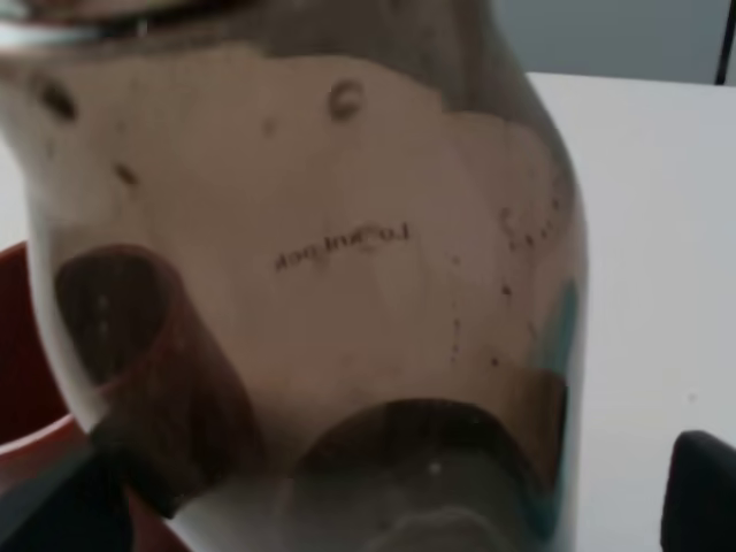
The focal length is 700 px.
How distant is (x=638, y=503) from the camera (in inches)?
8.59

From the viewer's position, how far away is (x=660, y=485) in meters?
0.221

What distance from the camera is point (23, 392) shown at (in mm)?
228

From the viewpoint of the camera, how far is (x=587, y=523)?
21.6 centimetres

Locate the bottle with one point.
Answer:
(322, 266)

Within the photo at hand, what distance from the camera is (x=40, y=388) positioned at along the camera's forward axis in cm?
23.3

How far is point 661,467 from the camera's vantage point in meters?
0.224
